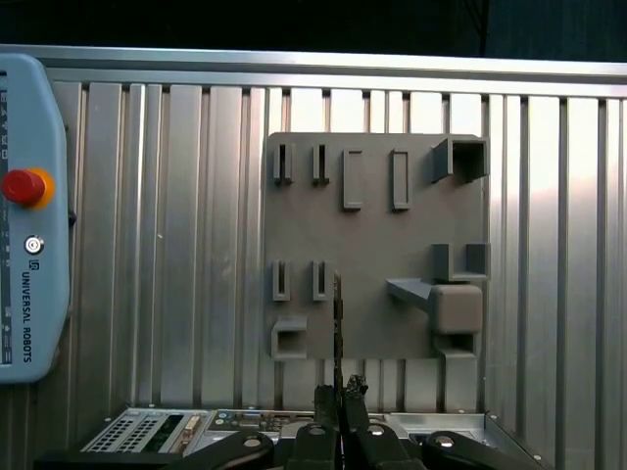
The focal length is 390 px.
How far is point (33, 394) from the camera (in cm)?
36.5
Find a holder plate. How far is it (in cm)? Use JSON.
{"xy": [372, 246], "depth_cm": 36.9}
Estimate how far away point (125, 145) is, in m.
0.374
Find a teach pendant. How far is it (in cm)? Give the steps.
Location: (29, 225)
Edges: (35, 59), (35, 381)
Size in the image = 381 - 59 = 322 px
Real size ≈ 28.3 cm
Distance from the camera = focal length × real size / size in the image = 390 × 28.3 / 322 = 34.3 cm
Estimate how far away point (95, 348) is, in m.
0.368
